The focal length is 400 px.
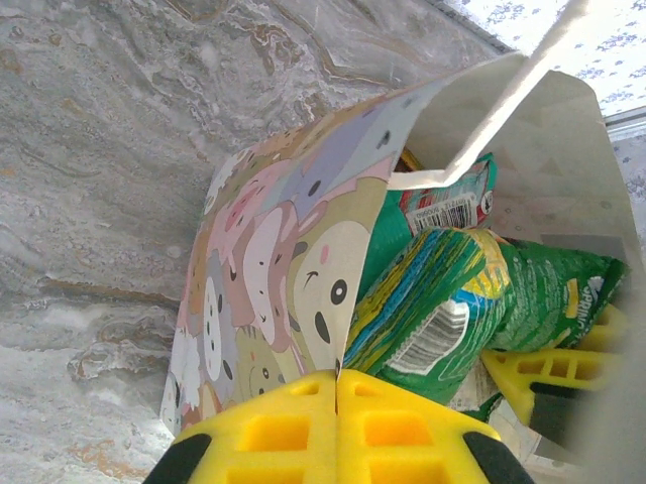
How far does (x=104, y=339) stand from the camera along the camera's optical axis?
287 mm

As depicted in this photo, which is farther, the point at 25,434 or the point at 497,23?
the point at 497,23

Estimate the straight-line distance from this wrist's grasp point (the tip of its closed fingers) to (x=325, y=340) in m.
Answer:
0.014

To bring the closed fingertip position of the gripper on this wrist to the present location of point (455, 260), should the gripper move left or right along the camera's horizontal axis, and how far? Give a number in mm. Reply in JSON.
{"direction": "right", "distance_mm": 46}

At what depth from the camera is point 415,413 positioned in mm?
69

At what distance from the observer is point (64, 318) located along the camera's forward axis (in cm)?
27.4

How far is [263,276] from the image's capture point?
0.494ft

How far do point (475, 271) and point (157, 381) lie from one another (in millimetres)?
263

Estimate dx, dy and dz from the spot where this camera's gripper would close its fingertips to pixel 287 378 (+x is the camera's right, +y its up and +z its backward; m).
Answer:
(-0.014, -0.009, -0.034)

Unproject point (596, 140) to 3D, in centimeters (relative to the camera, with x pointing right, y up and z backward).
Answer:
(11.7, 4.5, -17.1)

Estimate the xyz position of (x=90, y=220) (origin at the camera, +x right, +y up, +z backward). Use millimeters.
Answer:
(-173, 16, -286)

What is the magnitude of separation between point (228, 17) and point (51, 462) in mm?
374

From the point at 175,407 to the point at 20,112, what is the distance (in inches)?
8.96

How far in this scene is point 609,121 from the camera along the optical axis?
2.583ft

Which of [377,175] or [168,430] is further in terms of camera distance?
[168,430]

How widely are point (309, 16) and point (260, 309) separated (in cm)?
35.5

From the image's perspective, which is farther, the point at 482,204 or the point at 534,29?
the point at 534,29

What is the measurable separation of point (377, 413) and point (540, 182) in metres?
0.184

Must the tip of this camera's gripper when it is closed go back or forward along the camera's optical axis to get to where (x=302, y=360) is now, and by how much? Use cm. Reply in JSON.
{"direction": "forward", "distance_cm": 2.2}

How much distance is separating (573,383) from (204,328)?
0.182 meters

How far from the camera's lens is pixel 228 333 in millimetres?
181

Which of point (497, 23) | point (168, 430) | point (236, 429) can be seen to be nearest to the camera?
point (236, 429)

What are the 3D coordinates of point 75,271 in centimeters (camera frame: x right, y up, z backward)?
(-18.0, -2.1, -27.9)

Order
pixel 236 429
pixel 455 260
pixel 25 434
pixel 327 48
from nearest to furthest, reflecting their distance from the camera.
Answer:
pixel 236 429
pixel 455 260
pixel 25 434
pixel 327 48

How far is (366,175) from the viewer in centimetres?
10.9

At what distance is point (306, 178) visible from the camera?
0.483 ft

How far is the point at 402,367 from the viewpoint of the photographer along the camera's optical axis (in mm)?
136
